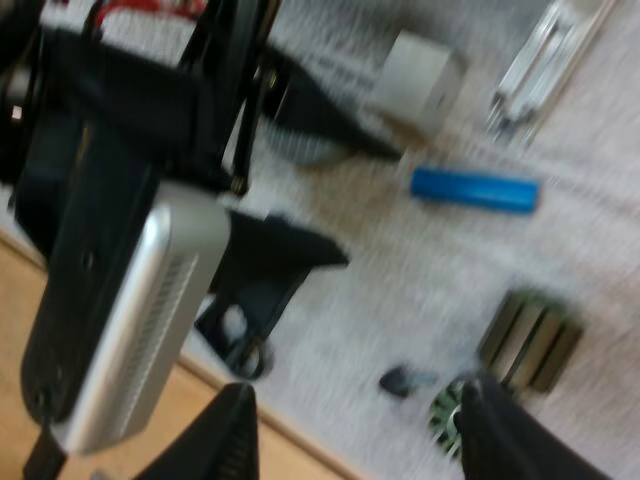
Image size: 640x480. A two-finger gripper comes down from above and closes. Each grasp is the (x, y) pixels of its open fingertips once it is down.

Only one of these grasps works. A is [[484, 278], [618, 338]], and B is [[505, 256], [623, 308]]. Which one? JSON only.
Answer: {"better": "A", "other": "slips"}

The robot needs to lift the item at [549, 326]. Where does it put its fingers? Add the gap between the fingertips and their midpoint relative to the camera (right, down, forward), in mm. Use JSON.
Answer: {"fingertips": [[476, 311], [590, 369]], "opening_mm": 61, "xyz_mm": [104, 46, 313]}

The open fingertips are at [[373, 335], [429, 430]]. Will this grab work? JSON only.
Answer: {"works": true}

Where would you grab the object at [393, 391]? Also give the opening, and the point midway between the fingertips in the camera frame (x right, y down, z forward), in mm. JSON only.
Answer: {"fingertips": [[382, 409], [419, 356]], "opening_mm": 38, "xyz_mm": [41, 75, 345]}

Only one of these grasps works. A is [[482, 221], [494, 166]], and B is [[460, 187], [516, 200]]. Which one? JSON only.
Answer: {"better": "A", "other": "too_narrow"}

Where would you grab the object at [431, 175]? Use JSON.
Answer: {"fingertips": [[467, 227], [481, 155]]}

